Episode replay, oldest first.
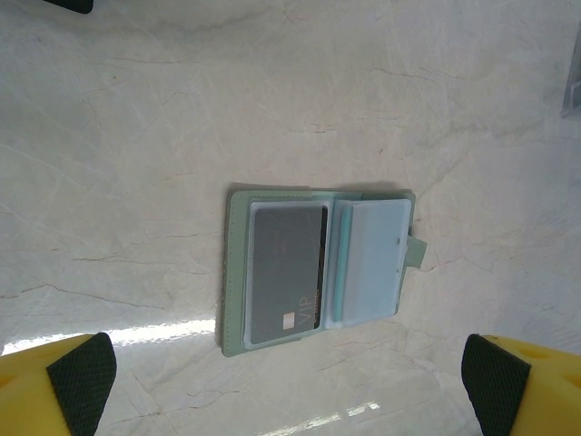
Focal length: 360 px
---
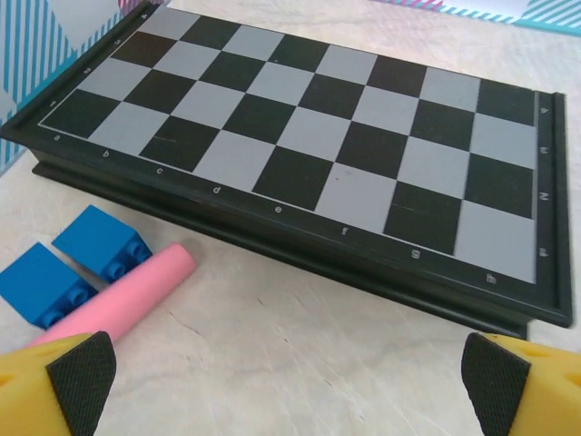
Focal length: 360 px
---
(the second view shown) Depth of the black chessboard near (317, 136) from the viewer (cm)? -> 23.6cm.
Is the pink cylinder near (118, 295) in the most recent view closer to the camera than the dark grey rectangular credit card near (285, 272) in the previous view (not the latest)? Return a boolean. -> True
